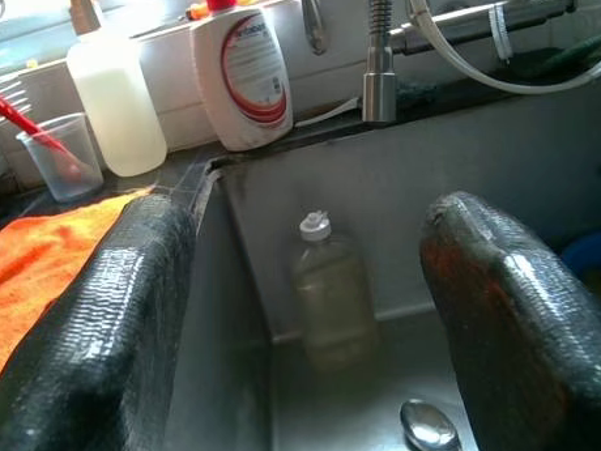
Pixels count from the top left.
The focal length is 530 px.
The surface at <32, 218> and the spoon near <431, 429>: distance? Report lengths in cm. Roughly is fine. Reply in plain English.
Around 40 centimetres.
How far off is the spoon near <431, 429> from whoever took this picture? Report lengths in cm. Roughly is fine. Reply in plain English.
It's about 46 centimetres away.
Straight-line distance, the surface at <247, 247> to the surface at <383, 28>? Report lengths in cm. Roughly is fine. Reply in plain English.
Roughly 28 centimetres in a straight line.
